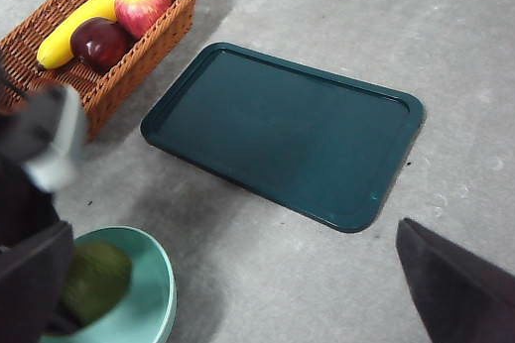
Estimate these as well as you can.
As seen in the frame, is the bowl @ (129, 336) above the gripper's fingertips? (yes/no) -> no
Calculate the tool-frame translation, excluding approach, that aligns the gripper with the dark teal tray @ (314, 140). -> right by 0.079 m; down by 0.102 m
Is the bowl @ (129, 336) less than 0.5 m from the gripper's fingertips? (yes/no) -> yes
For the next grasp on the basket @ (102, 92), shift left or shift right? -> left
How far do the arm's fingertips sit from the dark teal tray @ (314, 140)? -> 0.333 m
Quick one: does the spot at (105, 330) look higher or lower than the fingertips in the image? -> lower
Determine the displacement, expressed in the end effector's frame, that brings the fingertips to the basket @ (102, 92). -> left by 0.137 m; down by 0.063 m; forward by 0.341 m
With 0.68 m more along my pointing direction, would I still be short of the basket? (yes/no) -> no
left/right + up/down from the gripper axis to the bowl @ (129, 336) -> left by 0.085 m; down by 0.216 m
